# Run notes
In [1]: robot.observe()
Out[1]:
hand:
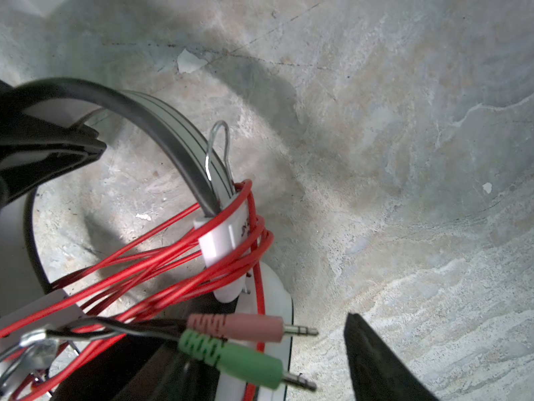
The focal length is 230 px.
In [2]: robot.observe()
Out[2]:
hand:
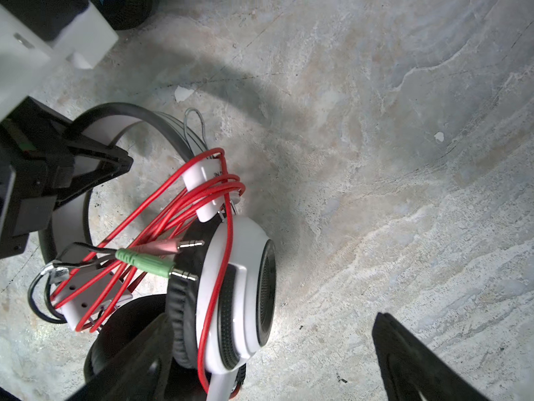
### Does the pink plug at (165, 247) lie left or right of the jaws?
Hmm, left.

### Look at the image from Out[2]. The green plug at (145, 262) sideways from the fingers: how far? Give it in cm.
That's 7.3 cm left.

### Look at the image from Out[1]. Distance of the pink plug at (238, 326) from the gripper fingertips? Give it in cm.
The fingertips are 2.7 cm from the pink plug at (238, 326).

